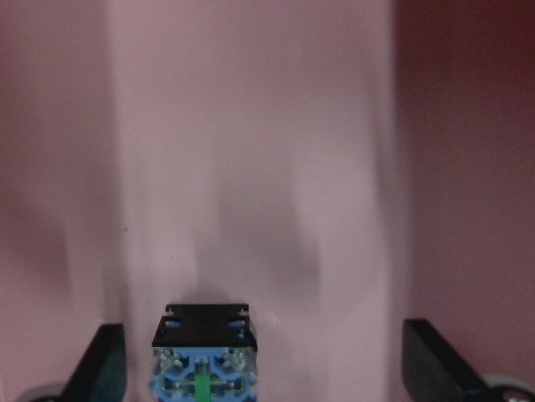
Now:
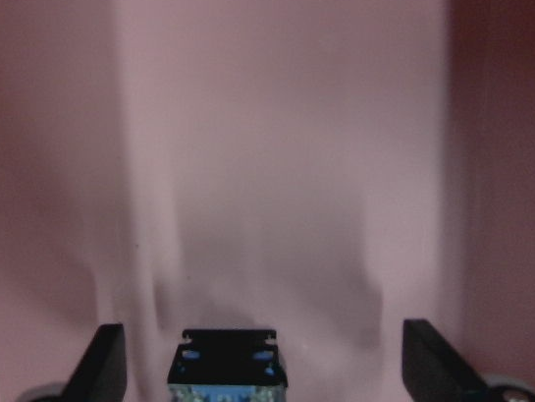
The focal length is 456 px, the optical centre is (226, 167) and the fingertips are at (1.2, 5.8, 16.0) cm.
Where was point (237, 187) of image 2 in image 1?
[213, 177]
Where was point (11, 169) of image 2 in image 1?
[12, 161]
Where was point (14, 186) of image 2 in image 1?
[15, 176]
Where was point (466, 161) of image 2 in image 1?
[412, 158]
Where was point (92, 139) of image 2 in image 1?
[86, 134]
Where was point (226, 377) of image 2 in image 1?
[204, 341]
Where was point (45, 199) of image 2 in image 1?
[43, 188]
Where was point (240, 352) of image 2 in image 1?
[217, 321]
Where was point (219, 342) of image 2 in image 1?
[198, 314]
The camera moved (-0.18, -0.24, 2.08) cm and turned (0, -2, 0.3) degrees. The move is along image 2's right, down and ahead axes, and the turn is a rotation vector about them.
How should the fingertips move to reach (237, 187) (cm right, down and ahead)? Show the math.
In image 1: (213, 177)
Lens distortion: small, but the parallax is too slight for a reliable depth
Estimated depth ~ 14.6 cm
Right of the camera = (x - centre x) * depth / focal length = (237 - 226) * 14.6 / 456 = 0.4 cm
Down from the camera = (y - centre y) * depth / focal length = (187 - 167) * 14.6 / 456 = 0.6 cm
From the fingertips = (right, down, depth) - fingertips = (0.4, 0.6, 14.6) - (1.2, 5.8, 16.0) = (-0.8, -5.2, -1.4) cm
Between the fingers? no
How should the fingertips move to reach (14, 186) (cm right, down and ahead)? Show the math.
In image 1: (15, 176)
Lens distortion: small
With the camera's turn undone = (15, 176) rotated by (0, 2, -0.3) degrees = (34, 177)
Shift in x = 34 - 14 = 20 px
Pixels from centre = 34 - 226 = -192 px
Depth = (focal length * move right - pixels from centre * move ahead) / shift = (456 * (-0.18) - (-192) * 2.08) / 20 = (-82.08 - (-399.36)) / 20 = 317.28 / 20 = 15.9 cm
Right of the camera = (x - centre x) * depth / focal length = (14 - 226) * 15.9 / 456 = -7.4 cm
Down from the camera = (y - centre y) * depth / focal length = (186 - 167) * 15.9 / 456 = 0.7 cm
From the fingertips = (right, down, depth) - fingertips = (-7.4, 0.7, 15.9) - (1.2, 5.8, 16.0) = (-8.6, -5.1, -0.1) cm
Between the fingers? no
